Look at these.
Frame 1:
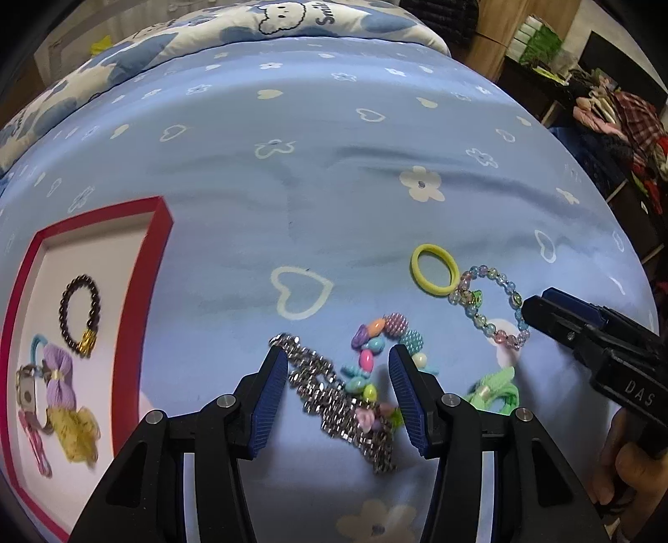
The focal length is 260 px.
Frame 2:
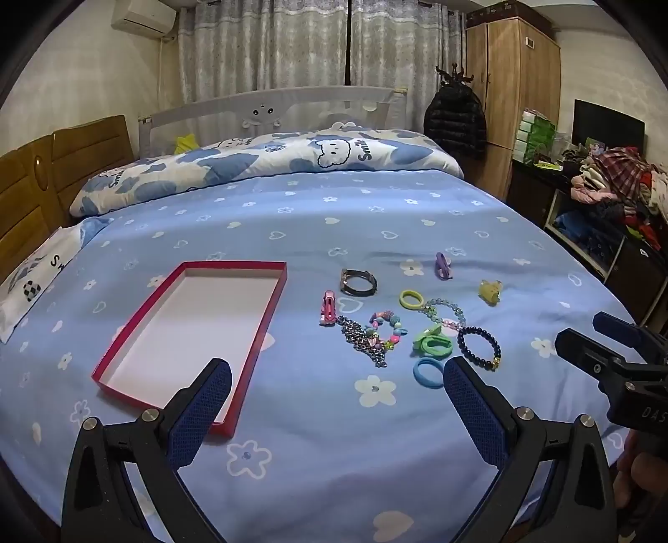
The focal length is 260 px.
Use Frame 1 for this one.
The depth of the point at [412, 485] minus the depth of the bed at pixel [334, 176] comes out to -0.098 meters.
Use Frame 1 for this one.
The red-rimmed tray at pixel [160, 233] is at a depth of 0.150 meters.
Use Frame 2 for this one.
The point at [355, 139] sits 1.064 meters from the camera.
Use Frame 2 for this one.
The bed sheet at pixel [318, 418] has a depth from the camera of 0.222 meters.
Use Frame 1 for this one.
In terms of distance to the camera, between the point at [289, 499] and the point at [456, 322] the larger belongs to the point at [456, 322].
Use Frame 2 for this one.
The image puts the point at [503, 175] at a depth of 1.645 meters.
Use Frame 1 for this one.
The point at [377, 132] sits 0.239 meters from the camera.
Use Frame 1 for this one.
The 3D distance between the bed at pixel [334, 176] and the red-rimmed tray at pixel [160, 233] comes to 0.143 meters.
